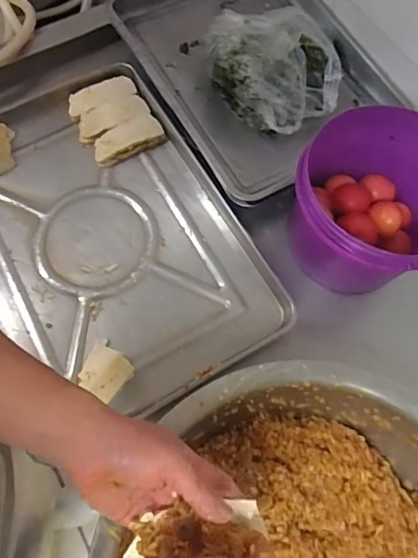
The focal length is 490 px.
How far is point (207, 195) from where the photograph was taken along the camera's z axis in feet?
2.581

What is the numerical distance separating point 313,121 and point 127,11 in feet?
1.239

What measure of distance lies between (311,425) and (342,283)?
215 mm

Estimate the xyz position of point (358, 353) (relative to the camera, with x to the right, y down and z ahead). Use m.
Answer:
(0.219, 0.109, 0.738)

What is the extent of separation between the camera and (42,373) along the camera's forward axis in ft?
1.418

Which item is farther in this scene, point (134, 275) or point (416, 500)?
point (134, 275)

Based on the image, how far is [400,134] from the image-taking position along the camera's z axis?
26.88 inches

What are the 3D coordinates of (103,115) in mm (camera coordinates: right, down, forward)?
(-185, -286, 825)

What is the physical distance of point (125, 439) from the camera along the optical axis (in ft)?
1.390

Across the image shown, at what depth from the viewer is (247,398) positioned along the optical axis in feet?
1.951

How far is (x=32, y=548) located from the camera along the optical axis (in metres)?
0.891

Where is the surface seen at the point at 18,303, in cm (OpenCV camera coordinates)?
(-28.8, 3.5, 72.6)

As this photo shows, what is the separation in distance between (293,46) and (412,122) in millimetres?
238

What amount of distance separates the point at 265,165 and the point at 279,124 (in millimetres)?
71

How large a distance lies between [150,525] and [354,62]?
2.654 ft

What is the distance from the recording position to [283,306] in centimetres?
70.8

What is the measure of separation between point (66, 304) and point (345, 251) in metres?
0.410

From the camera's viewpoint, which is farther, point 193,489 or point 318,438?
point 318,438

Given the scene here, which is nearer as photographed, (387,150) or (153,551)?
(153,551)

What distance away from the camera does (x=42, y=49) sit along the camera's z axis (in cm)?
84.6

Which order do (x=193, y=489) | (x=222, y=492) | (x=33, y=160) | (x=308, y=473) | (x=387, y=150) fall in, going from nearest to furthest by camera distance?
(x=193, y=489), (x=222, y=492), (x=308, y=473), (x=387, y=150), (x=33, y=160)

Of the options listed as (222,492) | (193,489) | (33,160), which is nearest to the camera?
(193,489)

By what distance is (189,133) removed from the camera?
2.517 ft
